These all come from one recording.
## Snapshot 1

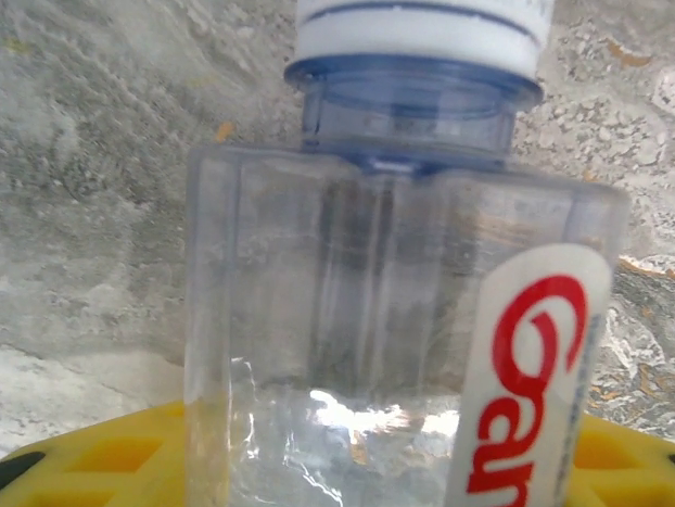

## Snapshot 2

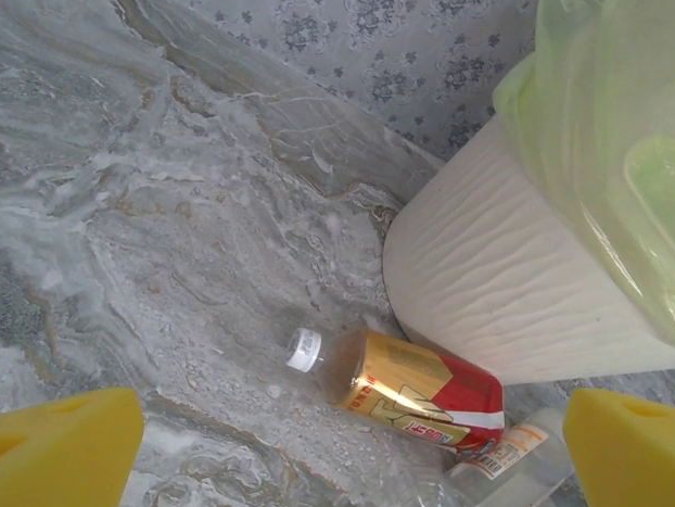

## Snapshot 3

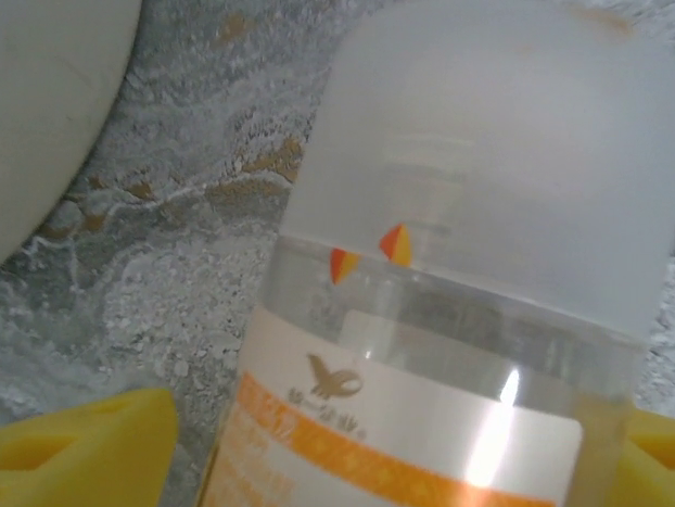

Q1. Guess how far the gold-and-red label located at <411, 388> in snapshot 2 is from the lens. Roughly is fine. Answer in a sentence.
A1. The range from the camera to the gold-and-red label located at <411, 388> in snapshot 2 is 314 mm.

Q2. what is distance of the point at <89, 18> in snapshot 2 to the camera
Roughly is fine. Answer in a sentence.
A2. The image puts the point at <89, 18> in snapshot 2 at a depth of 394 mm.

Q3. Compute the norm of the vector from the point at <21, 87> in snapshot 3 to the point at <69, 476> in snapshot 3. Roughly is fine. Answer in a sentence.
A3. The point at <69, 476> in snapshot 3 lies at a distance from the point at <21, 87> in snapshot 3 of about 74 mm.

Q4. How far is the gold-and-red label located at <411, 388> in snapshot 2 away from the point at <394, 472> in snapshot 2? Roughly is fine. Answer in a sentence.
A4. From the gold-and-red label located at <411, 388> in snapshot 2 to the point at <394, 472> in snapshot 2 it is 90 mm.

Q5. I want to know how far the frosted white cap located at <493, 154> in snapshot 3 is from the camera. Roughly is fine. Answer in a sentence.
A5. The image puts the frosted white cap located at <493, 154> in snapshot 3 at a depth of 49 mm.

